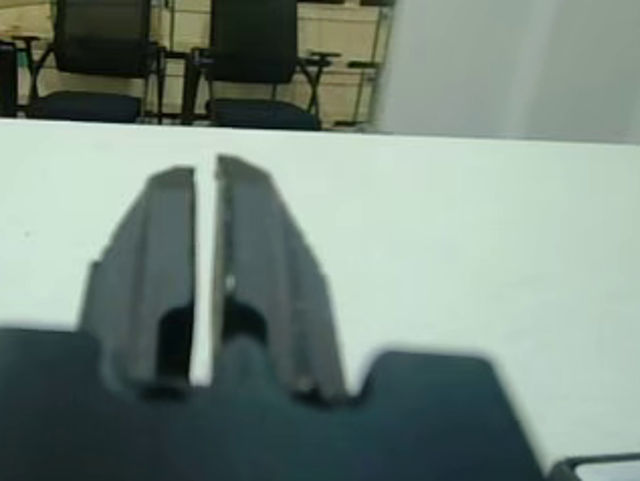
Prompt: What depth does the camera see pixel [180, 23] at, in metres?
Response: about 2.847 metres

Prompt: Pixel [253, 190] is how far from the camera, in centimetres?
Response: about 9.7 centimetres

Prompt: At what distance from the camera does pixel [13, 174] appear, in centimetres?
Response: about 43.8 centimetres

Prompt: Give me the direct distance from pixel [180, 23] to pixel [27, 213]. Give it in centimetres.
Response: about 272.9 centimetres

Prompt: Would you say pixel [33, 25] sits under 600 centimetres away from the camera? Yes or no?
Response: yes

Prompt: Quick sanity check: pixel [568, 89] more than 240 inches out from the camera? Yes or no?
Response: no

